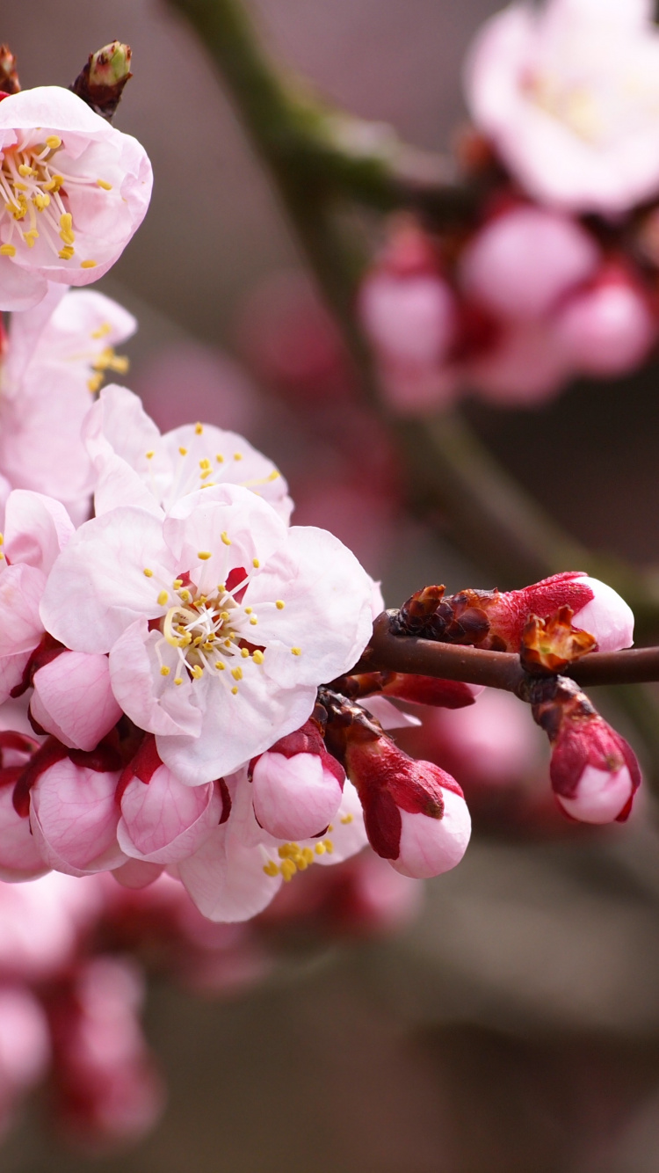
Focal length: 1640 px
**Question:** How far into the scene is the cherry blossom flower at (210, 621), counting from the camera, in millimetres?
**Answer:** 125 millimetres or so.

**Question:** If I'm looking through this camera, how far away is the pink bud at (557, 595), in millimetres?
**Answer:** Looks like 123 millimetres.

**Question:** How far is pixel (577, 618) located from pixel (407, 809), in millimetres?
**Answer:** They're about 19 millimetres apart.

**Question:** Report the point-to-point distance between the cherry blossom flower at (210, 621) and the flower bud at (399, 794). (in millimetres)
**Answer:** That's roughly 19 millimetres.

**Question:** Distance of pixel (577, 618) from the lens, in millimetres?
**Answer:** Depth: 122 millimetres.

**Question:** Kindly provide the distance between the pink bud at (557, 595) and pixel (442, 814). (in millimetres)
**Answer:** Just about 19 millimetres.

**Question:** the flower bud at (399, 794) further than 200 millimetres from cam
**Answer:** nope

